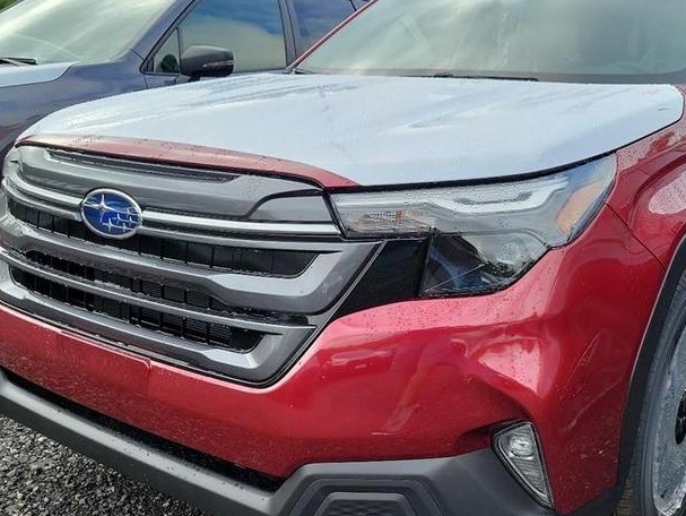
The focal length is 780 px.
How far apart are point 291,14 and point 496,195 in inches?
160

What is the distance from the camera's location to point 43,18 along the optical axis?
474 centimetres

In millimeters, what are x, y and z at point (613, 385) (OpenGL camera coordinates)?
(554, -261, -1573)

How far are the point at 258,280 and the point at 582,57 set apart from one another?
4.93 feet

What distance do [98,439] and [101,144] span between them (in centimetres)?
68

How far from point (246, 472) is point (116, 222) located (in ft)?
1.98

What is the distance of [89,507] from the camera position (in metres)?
2.35

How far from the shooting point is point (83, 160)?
1868 mm

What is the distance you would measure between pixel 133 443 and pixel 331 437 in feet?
1.84

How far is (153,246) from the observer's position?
1689 mm

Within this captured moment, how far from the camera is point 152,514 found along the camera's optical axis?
2309mm

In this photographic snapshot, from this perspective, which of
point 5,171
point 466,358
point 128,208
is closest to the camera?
point 466,358

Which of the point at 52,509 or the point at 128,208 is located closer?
the point at 128,208

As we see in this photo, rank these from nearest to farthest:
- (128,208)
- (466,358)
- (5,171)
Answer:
(466,358)
(128,208)
(5,171)

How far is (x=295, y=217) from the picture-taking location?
4.97 ft

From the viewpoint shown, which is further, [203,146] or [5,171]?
[5,171]

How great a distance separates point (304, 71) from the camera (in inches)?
118

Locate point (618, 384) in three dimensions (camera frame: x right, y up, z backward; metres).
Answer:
(0.57, -0.26, -1.59)

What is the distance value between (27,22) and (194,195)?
375 centimetres

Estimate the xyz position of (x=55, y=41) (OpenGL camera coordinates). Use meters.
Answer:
(-1.57, 1.19, -4.47)

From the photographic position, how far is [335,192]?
1508 mm

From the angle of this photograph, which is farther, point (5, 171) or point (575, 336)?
point (5, 171)

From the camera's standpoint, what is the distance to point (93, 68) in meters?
4.01
